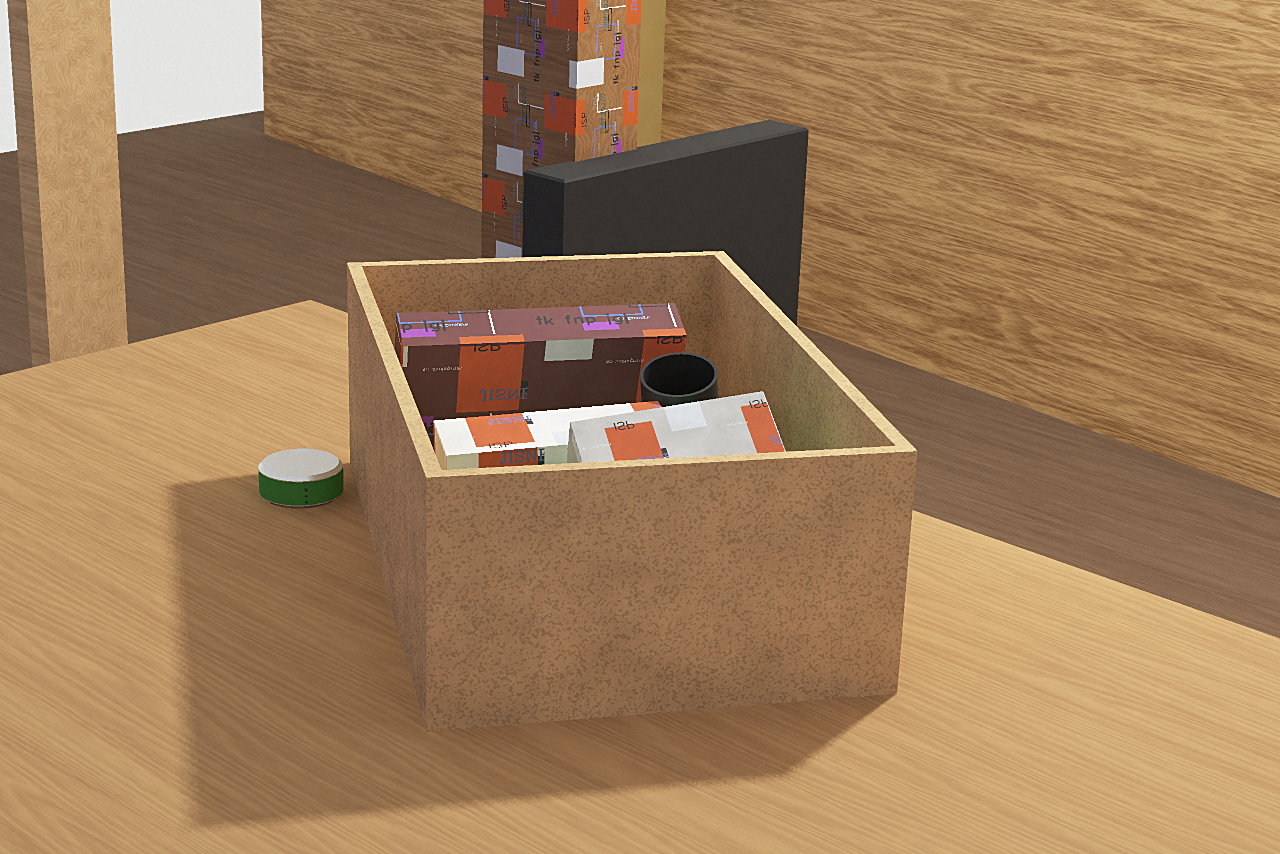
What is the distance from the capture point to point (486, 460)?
185.3 cm

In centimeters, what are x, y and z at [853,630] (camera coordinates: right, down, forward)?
(17.8, 16.9, 177.5)

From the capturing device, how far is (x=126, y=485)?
7.161 feet

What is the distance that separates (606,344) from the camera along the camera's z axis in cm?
207.6

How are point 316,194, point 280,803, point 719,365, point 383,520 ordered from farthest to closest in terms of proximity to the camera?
point 316,194, point 719,365, point 383,520, point 280,803

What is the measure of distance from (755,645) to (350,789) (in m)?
0.356

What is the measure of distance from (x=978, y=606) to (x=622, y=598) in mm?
420

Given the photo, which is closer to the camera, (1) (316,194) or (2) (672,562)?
(2) (672,562)

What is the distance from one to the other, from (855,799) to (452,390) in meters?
0.643

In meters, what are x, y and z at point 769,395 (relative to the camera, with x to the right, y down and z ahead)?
(0.127, -0.031, 2.086)

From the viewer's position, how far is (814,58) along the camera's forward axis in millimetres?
5046

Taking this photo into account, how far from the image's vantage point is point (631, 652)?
173.4 cm

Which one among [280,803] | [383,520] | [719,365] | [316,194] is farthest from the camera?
[316,194]

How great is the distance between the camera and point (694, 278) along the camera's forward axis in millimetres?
2265

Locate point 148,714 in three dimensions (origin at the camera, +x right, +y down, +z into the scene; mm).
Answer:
(-398, 233, 1728)

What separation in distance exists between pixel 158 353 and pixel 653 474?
1081mm

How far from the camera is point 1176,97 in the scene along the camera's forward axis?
4.292 meters

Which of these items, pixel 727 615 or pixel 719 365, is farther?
pixel 719 365

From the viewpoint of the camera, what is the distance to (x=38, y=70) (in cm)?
410.3

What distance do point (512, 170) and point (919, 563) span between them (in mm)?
1513

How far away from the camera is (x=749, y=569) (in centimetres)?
173.2

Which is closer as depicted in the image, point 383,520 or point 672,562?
point 672,562

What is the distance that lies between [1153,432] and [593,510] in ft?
9.969
